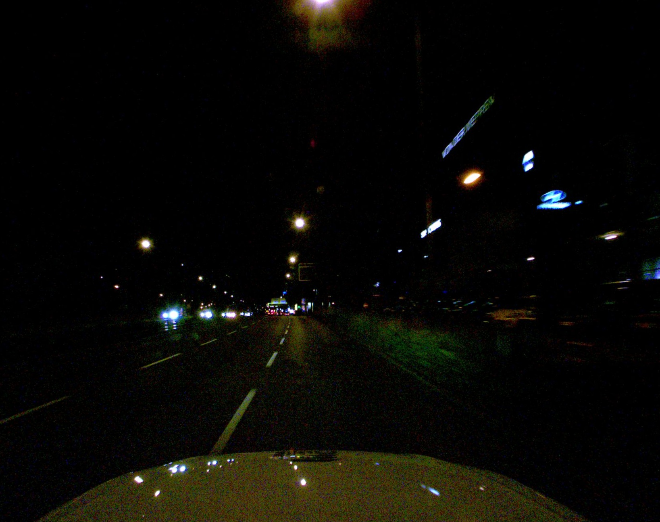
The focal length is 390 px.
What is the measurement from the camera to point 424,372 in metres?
7.75

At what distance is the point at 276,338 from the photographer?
18064 mm

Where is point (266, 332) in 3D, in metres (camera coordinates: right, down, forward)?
(-3.64, 4.01, 21.71)

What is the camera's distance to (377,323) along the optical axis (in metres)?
18.0

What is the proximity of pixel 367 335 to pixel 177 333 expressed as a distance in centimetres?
1090

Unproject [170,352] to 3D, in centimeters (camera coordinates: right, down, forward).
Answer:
(-540, 303, 1262)

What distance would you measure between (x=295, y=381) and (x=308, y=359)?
320cm

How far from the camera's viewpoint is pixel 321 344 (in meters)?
15.0

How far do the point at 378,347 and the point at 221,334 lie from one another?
10.7m

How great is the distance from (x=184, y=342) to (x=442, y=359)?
11.8 metres

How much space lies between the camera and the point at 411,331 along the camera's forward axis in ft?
36.1

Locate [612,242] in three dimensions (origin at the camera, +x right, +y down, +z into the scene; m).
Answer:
(16.69, -0.97, 24.82)

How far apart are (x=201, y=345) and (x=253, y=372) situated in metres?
6.84

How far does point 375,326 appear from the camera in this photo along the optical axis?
17.9 metres

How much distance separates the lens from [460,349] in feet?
26.4

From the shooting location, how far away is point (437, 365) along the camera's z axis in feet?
25.5

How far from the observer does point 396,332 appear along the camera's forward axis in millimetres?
12677
